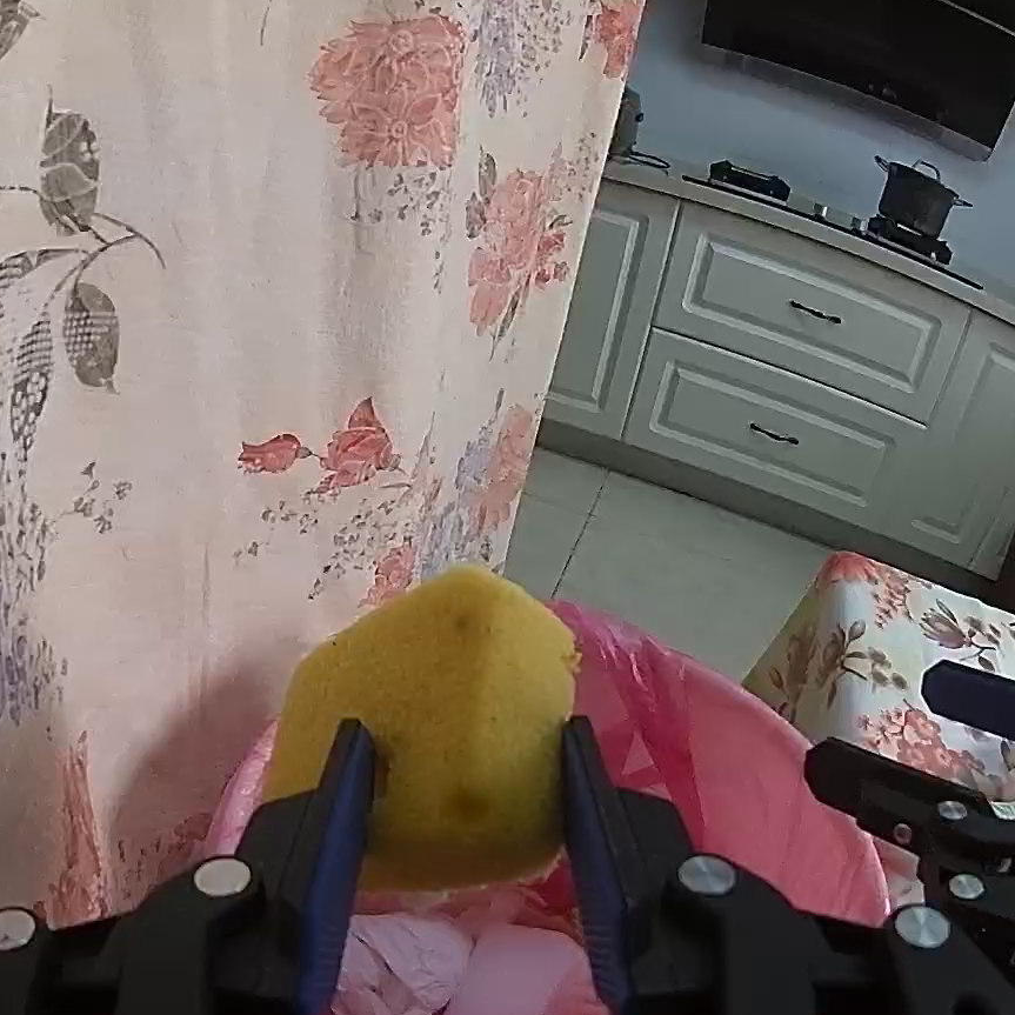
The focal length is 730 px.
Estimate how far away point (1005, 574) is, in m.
1.470
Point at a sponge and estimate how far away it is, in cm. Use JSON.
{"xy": [456, 733], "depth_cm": 10.9}
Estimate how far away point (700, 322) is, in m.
1.582
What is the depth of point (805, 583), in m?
1.617
